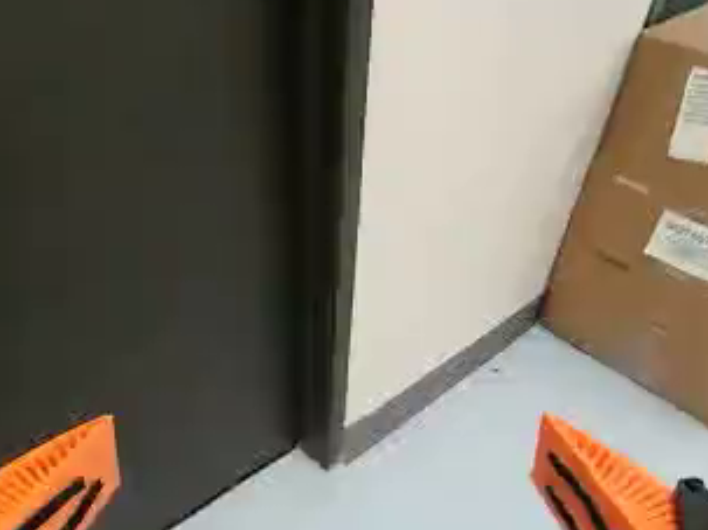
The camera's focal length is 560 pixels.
Question: What's farther from the viewpoint: the surface at (x=251, y=54) or the surface at (x=662, y=349)?
(A) the surface at (x=251, y=54) (B) the surface at (x=662, y=349)
Answer: B

Question: Who is nearer to the camera, the surface at (x=71, y=148) or the surface at (x=290, y=521)?
(A) the surface at (x=71, y=148) (B) the surface at (x=290, y=521)
Answer: A

Question: How much distance separates the camera from the surface at (x=685, y=384)?
(A) 1210 mm (B) 2604 mm
Answer: A

Question: Checking: how far is the surface at (x=307, y=173) from my camera right now?
(A) 257 mm (B) 517 mm (C) 365 mm (D) 732 mm
Answer: D

